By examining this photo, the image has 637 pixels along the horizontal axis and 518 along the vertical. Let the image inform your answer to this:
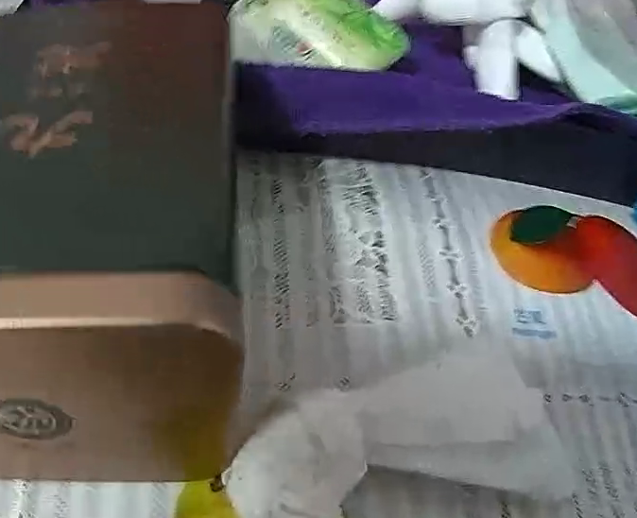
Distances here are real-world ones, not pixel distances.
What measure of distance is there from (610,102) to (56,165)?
0.240 meters

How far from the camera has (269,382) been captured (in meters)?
0.149

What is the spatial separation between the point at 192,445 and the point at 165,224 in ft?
0.156

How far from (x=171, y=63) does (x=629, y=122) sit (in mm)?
169

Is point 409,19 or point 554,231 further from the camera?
point 409,19

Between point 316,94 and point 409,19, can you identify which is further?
point 409,19

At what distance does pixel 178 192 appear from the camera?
0.100 metres

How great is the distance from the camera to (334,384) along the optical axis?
15.1 cm

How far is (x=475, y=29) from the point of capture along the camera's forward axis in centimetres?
26.4

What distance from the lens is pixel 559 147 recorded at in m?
0.214

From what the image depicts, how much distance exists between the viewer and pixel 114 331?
0.270ft

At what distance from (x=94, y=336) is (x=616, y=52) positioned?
11.15 inches

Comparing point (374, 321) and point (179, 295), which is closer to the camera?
point (179, 295)

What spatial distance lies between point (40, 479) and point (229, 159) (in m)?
0.084

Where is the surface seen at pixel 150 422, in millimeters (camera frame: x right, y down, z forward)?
(-32, 30, 103)

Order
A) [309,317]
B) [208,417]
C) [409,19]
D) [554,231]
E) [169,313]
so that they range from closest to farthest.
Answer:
[169,313], [208,417], [309,317], [554,231], [409,19]

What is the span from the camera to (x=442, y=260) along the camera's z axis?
191mm

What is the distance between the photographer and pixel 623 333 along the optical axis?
18.7cm

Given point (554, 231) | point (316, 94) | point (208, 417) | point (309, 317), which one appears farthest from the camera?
point (554, 231)

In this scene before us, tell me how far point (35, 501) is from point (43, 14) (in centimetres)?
13.3

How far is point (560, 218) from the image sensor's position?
0.725 ft

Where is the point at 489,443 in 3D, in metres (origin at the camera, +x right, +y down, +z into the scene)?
(0.043, 0.044, 0.135)

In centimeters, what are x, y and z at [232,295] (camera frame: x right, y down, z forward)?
(-1.4, 0.6, 9.2)
